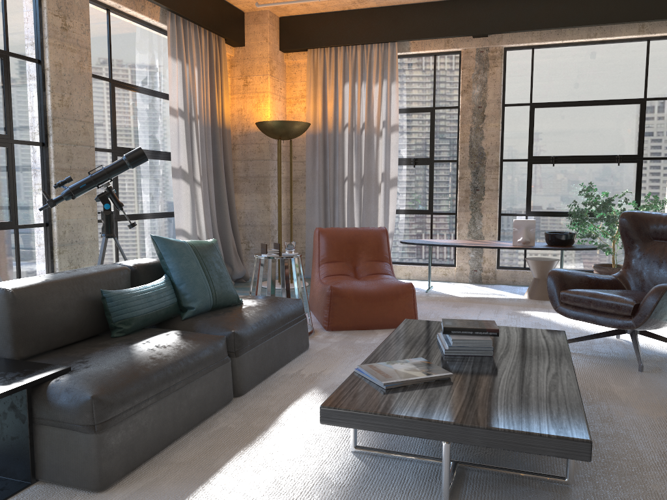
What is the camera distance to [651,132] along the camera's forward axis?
20.2 feet

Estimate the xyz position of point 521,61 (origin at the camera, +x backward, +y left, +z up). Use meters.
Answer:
(-6.51, -2.12, 2.13)

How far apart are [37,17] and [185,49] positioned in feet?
5.68

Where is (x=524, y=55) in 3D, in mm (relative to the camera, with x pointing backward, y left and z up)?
(-6499, -2143, 2187)

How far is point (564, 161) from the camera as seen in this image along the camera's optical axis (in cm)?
646

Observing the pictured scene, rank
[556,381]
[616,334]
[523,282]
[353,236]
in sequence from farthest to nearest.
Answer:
[523,282]
[353,236]
[616,334]
[556,381]

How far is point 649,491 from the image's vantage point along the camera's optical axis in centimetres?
209

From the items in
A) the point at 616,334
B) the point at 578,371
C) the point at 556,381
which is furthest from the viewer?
the point at 616,334

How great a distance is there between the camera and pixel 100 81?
506 centimetres

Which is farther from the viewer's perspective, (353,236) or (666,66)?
(666,66)

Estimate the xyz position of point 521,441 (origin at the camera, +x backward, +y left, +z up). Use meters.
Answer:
(-1.86, -0.60, -0.62)

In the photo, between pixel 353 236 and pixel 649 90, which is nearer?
pixel 353 236

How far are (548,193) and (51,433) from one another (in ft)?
19.0

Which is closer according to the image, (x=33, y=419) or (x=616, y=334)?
(x=33, y=419)

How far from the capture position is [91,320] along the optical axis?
2.78m

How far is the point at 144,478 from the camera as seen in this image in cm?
218

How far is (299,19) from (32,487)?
617cm

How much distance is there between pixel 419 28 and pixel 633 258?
12.2ft

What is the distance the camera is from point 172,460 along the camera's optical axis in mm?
2321

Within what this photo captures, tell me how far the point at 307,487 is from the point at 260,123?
15.6ft

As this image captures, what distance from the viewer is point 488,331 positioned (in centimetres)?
274

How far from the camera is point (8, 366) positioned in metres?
2.29

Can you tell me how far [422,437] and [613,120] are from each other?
5.50 m
